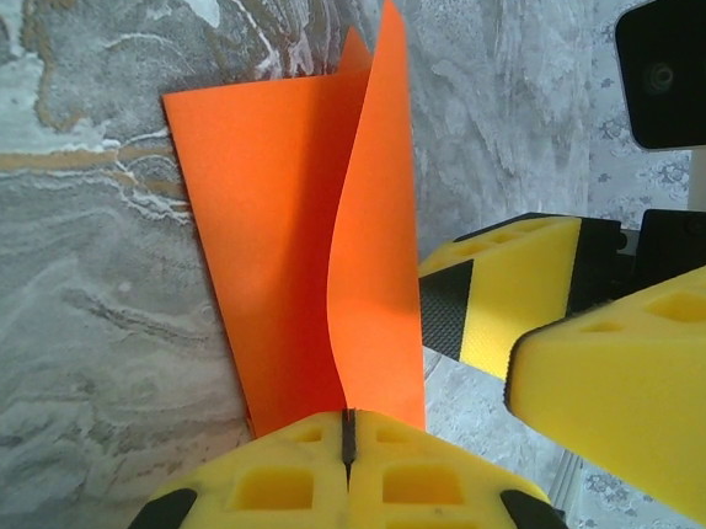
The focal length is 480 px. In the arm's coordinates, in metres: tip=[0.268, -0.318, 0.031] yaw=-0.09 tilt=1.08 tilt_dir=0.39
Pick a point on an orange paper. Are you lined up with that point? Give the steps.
Orange paper: at (285, 234)
Where the gripper would land if it went straight down: (273, 423)
Error right in the image ≈ -0.007 m, after correcting for the viewing angle (in raw pixels, the point is right of the landing spot)
Error up in the image ≈ 0.040 m
Image right, in the arm's axes = (cos(yaw), sin(yaw)) = (cos(-0.09), sin(-0.09)) = (0.996, -0.090)
Image up, in the arm's axes = (-sin(yaw), cos(yaw)) = (0.090, 0.996)
Move = error right × image right + error up × image up = -0.007 × (0.996, -0.090) + 0.040 × (0.090, 0.996) = (-0.003, 0.040) m
Goal = tip + move = (0.268, -0.318) + (-0.003, 0.040) = (0.265, -0.278) m
Distance to move = √((-0.003)² + 0.040²) = 0.040 m
Lined up (within 0.02 m)? 0.040 ≥ 0.02, so no
